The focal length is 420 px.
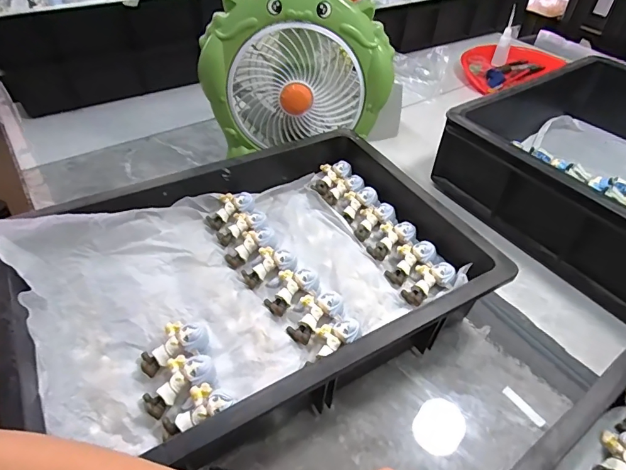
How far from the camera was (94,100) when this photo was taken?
3.258 feet

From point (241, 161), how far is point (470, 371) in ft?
1.18

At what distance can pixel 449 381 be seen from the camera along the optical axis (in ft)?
1.41

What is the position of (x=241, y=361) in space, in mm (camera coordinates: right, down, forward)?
(-68, 120, 397)

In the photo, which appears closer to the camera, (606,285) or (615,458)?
(615,458)

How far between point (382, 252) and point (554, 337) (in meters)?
0.22

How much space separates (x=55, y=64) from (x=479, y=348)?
979 mm

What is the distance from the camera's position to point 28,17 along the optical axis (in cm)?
87.2

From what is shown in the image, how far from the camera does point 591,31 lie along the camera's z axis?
2194 millimetres

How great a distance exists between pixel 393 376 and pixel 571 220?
287mm

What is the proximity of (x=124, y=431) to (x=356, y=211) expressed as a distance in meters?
0.35

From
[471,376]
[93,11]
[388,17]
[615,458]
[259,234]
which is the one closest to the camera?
[615,458]

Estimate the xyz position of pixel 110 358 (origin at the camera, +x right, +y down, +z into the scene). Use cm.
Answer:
(-19.8, 12.1, 40.8)

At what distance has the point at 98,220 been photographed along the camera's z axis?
0.48m

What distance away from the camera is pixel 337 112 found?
1.941ft

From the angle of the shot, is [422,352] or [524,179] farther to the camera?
[524,179]

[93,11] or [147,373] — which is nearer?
[147,373]

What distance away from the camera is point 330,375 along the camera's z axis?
33.0cm

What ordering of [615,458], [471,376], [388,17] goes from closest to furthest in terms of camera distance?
[615,458], [471,376], [388,17]

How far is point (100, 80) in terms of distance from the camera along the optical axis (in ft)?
3.12

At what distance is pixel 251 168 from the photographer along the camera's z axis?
54.7 centimetres

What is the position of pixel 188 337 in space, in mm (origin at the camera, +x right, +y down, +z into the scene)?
(-115, 96, 388)

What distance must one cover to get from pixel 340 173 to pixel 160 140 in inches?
15.36
